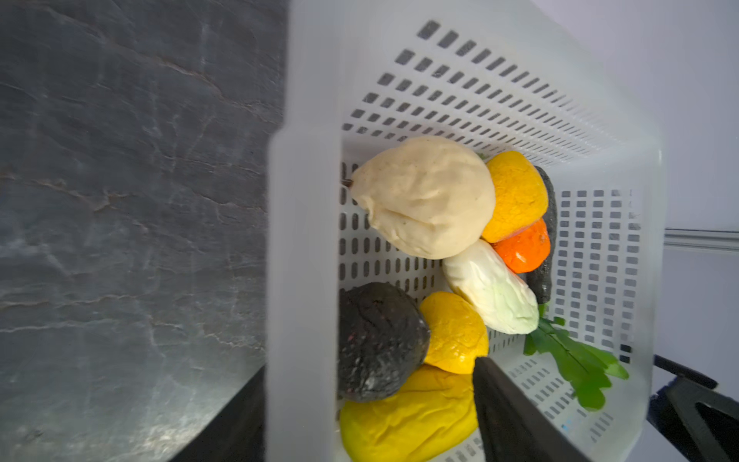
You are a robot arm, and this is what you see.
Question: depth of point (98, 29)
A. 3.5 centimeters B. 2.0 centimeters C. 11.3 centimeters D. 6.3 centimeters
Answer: C

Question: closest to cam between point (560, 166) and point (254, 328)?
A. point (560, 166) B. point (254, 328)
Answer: B

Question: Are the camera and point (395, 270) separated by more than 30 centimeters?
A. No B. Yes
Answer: A

